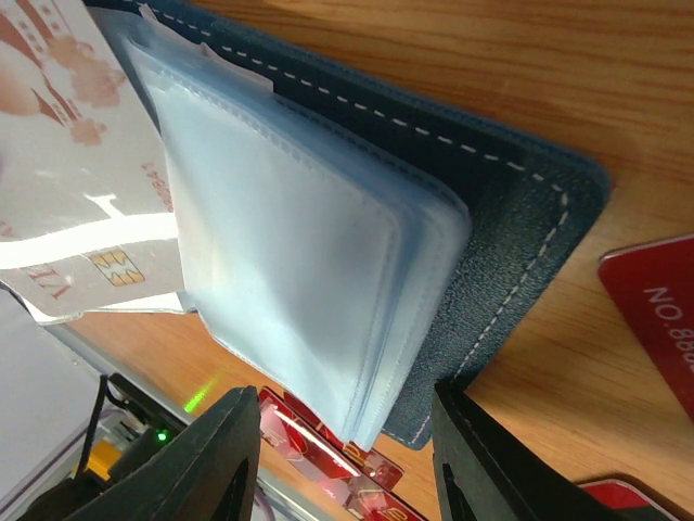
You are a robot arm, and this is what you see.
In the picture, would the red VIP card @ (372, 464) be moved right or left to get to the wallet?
Right

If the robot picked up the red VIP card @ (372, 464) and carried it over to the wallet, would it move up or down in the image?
Up

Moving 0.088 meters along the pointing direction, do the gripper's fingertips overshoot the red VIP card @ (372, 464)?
Yes

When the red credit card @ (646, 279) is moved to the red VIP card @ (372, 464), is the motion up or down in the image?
Down

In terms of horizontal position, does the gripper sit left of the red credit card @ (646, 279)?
Yes

